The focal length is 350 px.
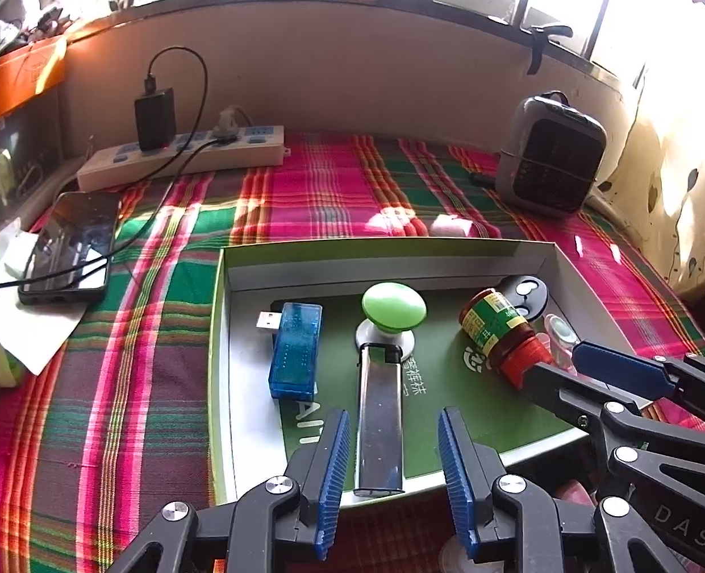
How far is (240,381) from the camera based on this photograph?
0.554 feet

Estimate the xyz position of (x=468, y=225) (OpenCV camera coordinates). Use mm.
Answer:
(105, -57, 307)

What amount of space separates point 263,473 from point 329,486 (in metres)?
0.073

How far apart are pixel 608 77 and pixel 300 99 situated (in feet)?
1.674

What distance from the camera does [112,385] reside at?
0.159 meters

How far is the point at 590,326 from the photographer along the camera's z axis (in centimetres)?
20.7

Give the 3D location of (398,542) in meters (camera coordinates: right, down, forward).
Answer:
(0.017, 0.108, 0.119)

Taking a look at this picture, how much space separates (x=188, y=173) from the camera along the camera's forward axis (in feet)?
1.126

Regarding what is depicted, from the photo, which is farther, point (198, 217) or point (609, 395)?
point (198, 217)

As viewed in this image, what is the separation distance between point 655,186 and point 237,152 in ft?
2.084

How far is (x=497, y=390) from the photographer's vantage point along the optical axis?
0.181 meters

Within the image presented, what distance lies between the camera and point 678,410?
0.174 meters

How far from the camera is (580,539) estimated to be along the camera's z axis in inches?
1.95

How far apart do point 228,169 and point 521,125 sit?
313 mm

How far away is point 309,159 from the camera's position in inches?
15.20

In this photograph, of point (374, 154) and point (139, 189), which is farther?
point (374, 154)

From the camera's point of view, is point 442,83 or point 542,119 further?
point 442,83
